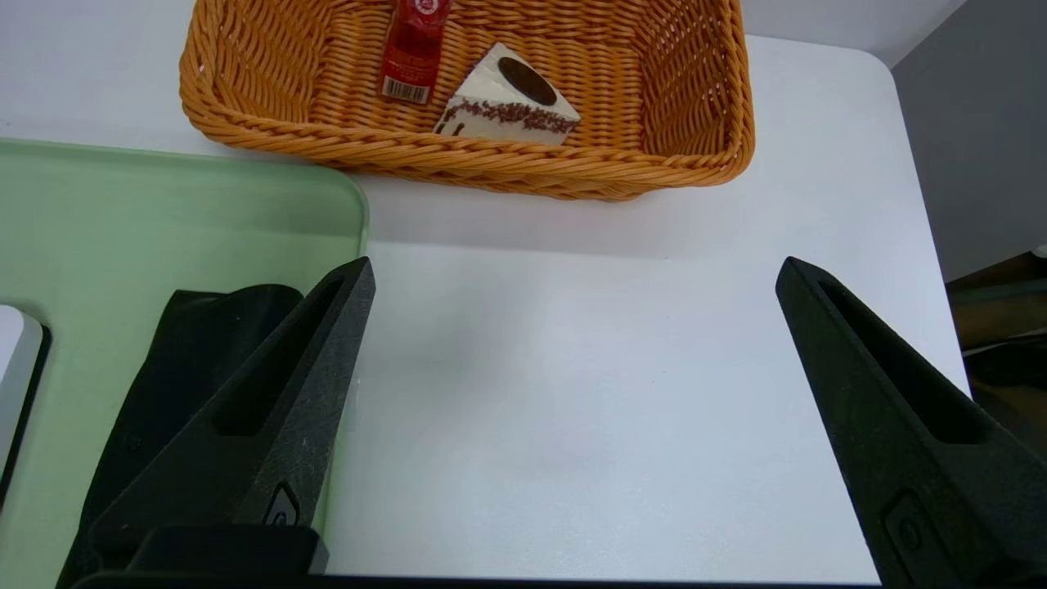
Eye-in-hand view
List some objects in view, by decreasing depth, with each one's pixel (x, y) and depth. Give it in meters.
- brown wicker basket: [661, 91], 0.365 m
- green tray: [95, 243], 0.307 m
- red bottle: [412, 53], 0.303 m
- cake slice: [502, 98], 0.281 m

